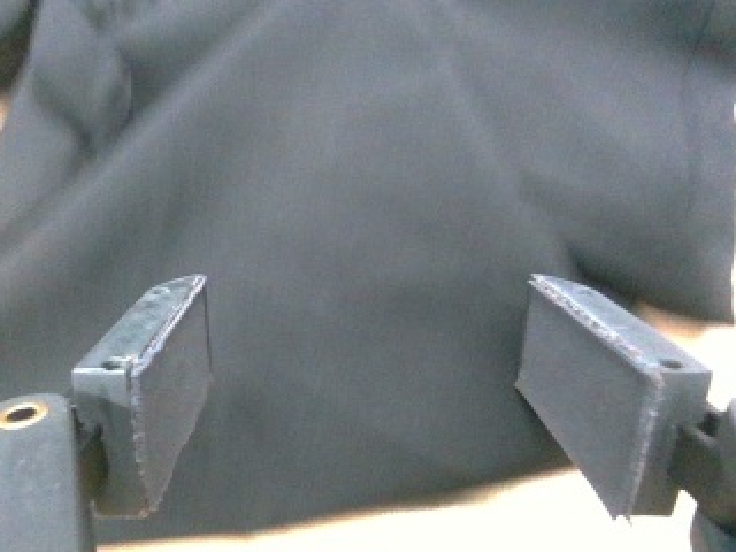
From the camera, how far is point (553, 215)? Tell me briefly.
6.2 in, roughly.
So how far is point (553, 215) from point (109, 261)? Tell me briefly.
Looks like 5.6 in.
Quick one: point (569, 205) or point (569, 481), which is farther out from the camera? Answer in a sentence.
Point (569, 205) is deeper.
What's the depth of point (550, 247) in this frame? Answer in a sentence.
I'd estimate 6.0 in.
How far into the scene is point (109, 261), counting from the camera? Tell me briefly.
6.3 in from the camera.
